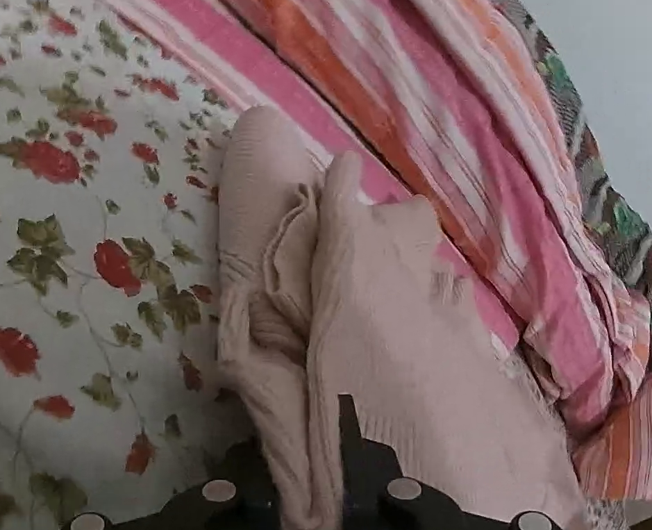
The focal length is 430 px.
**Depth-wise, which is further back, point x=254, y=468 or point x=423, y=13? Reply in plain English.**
My answer is point x=423, y=13.

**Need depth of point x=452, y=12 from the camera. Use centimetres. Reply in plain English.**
Around 30.6 cm.

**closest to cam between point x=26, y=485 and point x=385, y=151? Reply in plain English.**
I'd say point x=26, y=485.

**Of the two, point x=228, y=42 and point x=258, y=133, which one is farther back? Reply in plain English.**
Point x=228, y=42, I'd say.

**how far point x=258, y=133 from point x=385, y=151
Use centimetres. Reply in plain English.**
My estimate is 20.8 cm.

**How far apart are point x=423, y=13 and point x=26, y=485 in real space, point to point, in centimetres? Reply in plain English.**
About 37.9 cm apart.

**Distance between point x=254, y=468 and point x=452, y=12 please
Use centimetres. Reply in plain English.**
Somewhere around 36.2 cm.

